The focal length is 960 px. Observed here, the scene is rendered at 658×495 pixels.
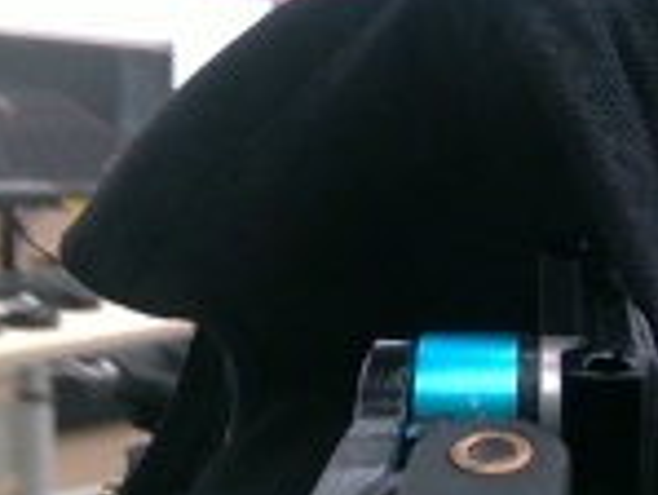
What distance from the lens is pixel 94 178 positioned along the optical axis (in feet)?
6.23

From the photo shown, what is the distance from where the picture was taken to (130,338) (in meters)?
1.58

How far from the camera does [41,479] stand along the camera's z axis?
1923 mm

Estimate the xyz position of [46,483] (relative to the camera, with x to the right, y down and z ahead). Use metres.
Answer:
(-0.510, 0.443, 1.925)

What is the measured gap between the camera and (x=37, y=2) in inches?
111.06

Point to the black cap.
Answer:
(576, 148)

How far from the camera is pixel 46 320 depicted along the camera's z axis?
1.57 m

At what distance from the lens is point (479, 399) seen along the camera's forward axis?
8.6cm

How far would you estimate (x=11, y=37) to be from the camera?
1806 mm

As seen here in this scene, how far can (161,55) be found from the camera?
1949 millimetres
